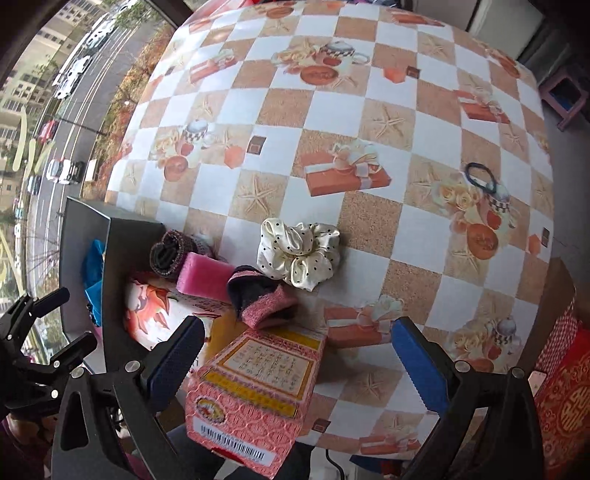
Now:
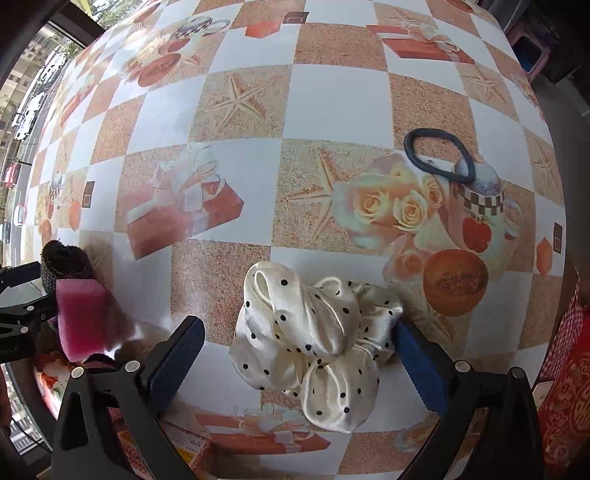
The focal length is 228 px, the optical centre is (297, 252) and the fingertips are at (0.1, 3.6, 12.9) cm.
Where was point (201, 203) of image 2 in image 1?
[367, 174]
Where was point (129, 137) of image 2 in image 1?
[304, 117]
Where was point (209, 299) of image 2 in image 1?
[365, 225]
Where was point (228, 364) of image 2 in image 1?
[369, 265]
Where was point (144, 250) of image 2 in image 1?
[321, 191]
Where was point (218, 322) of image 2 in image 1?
[368, 238]
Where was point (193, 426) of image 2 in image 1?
[317, 322]
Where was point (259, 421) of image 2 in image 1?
[372, 311]
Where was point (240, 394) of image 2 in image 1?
[368, 287]
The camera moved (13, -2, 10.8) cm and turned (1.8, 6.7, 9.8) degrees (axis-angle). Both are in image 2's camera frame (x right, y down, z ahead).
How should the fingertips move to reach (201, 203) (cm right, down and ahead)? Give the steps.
Same point in image 1: (367, 174)
Lens distortion: too large to triangulate
Estimated depth: about 13.5 cm
Right of the camera: about -6.2 cm
Down from the camera: about -3.1 cm
From the fingertips = (right, down, depth) - fingertips = (-6.2, -3.1, 13.5) - (0.1, 3.6, 12.9) = (-6.3, -6.7, 0.6) cm
Between the fingers? no
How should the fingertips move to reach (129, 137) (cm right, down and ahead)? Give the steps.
Same point in image 1: (304, 117)
Lens distortion: too large to triangulate
Estimated depth: about 14.3 cm
Right of the camera: about -15.1 cm
Down from the camera: about -10.3 cm
From the fingertips = (right, down, depth) - fingertips = (-15.1, -10.3, 14.3) - (0.1, 3.6, 12.9) = (-15.2, -13.9, 1.4) cm
Between the fingers? no
